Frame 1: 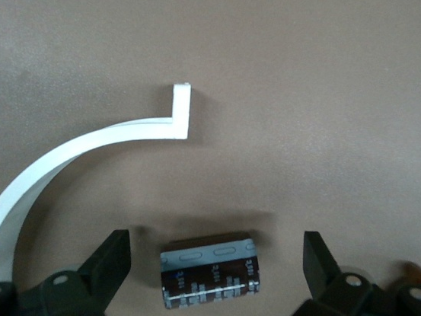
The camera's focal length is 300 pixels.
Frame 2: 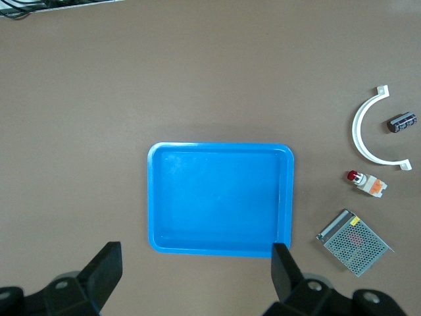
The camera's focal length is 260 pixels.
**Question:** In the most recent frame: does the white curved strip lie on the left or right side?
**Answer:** right

